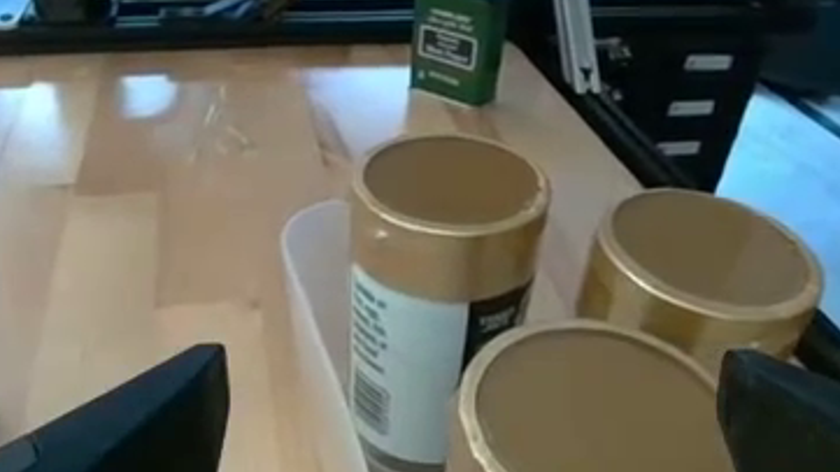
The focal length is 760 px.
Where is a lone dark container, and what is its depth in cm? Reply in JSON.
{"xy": [457, 36], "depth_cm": 51.4}
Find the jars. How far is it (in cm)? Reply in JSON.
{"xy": [587, 454], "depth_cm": 14.5}
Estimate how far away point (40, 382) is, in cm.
30.3
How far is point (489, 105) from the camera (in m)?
0.533
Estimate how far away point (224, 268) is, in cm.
37.0
